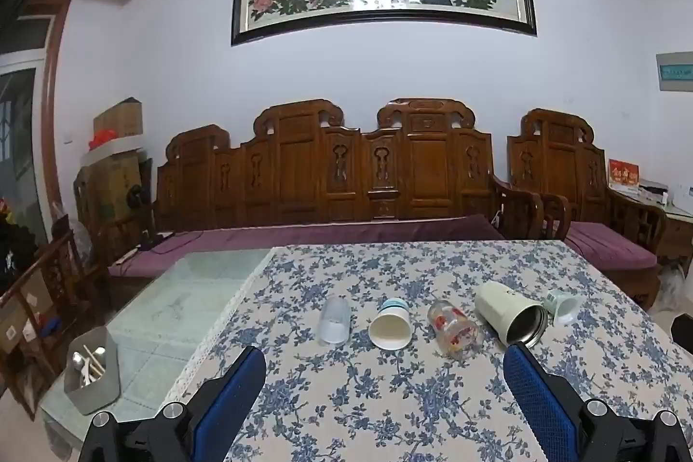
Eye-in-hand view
> Would a rightward swipe starting at the white paper cup located at (391,325), as seen by the camera, head toward the cream steel-lined tumbler?
yes
> Which direction, right or left from the camera's perspective, does the frosted plastic cup located at (334,321) travel if someone pushes it directly toward the small pale green cup located at (562,305)?
right
> Pushing the cream steel-lined tumbler in a straight line until it touches the white paper cup located at (391,325): which way does the cream steel-lined tumbler travel in the camera's view, right or left?
left
> Between the frosted plastic cup located at (334,321) and the small pale green cup located at (562,305), which would max() with key set to pixel x return, the frosted plastic cup located at (334,321) or the small pale green cup located at (562,305)?
the small pale green cup
